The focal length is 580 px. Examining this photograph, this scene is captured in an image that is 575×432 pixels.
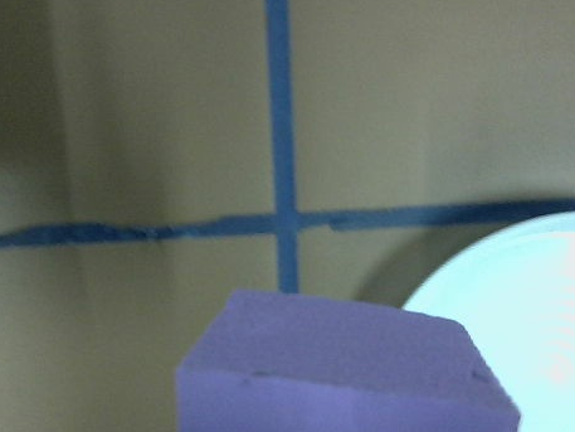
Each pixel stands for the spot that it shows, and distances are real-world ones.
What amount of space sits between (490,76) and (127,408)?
0.762 ft

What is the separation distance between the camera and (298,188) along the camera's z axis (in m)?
0.267

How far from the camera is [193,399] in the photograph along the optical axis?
106 mm

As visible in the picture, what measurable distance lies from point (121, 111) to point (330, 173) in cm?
9.6

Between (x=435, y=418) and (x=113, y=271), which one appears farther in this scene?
(x=113, y=271)

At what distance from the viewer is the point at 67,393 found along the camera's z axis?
28.1cm

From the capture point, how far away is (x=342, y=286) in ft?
0.912

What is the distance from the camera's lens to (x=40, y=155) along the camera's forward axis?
0.256 meters

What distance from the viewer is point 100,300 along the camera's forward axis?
0.894ft

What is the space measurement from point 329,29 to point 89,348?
184mm

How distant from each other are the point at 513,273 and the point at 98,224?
196mm

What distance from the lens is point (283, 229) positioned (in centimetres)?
27.1

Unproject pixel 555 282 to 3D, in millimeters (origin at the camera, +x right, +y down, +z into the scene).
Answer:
(129, 32, 281)

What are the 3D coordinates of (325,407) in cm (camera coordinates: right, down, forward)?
(0.7, 3.5, 10.5)

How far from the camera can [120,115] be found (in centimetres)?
25.4

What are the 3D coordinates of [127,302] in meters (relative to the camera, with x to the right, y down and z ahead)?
(-0.076, 0.041, 0.273)

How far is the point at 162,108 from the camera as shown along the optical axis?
0.836ft

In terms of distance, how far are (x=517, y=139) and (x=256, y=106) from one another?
12.0cm

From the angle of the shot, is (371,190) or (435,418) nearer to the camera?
(435,418)

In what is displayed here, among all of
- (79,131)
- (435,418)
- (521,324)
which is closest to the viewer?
(435,418)

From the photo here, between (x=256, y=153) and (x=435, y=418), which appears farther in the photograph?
(x=256, y=153)

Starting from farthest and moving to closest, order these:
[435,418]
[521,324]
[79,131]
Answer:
[521,324]
[79,131]
[435,418]

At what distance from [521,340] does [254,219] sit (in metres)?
0.145
